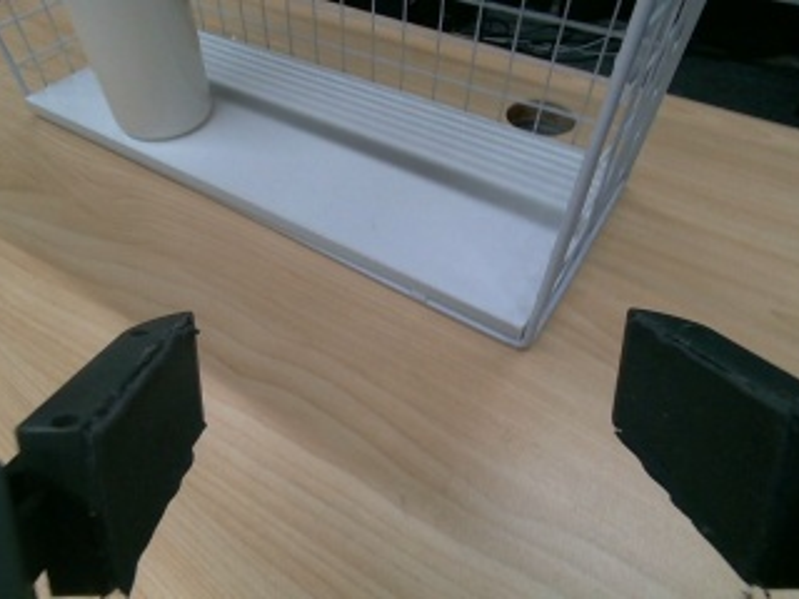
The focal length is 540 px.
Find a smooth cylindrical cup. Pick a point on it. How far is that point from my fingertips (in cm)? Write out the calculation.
Where the fingertips would meet: pixel (404, 330), depth ≈ 11.2 cm
Smooth cylindrical cup: pixel (138, 38), depth ≈ 30.0 cm
Ahead = object depth - fingertip depth = 30.0 - 11.2 = 18.8 cm
Right of the fingertips ≈ -13.3 cm
Down from the fingertips ≈ -15.2 cm
Total distance = √(ahead² + right² + down²) = √(18.8² + (-13.3)² + (-15.2)²) = 27.6 cm
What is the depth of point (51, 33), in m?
0.497
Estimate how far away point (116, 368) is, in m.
0.075
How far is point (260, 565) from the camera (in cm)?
20.1
